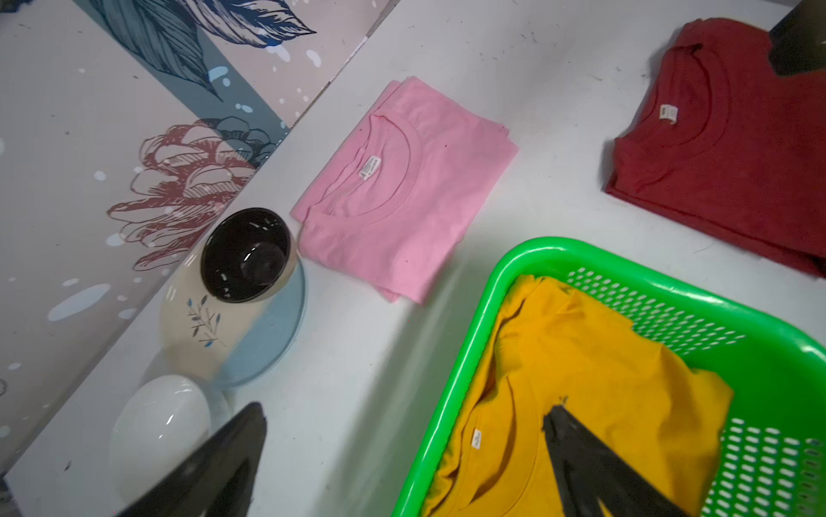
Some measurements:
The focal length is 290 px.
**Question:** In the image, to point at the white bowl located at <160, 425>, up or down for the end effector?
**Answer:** down

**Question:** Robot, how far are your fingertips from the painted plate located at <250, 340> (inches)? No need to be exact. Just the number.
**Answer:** 14

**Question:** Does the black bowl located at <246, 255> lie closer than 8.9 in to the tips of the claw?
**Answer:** no

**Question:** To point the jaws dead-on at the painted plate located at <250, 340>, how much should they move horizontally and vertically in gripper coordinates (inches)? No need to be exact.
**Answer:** left 8, down 7

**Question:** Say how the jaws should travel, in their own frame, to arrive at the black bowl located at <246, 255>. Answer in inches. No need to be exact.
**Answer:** left 8, down 3, forward 11

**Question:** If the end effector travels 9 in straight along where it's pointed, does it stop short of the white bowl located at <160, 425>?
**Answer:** no

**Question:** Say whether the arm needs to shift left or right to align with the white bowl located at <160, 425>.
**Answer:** left

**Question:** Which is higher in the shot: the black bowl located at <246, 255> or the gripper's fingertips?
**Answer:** the black bowl located at <246, 255>

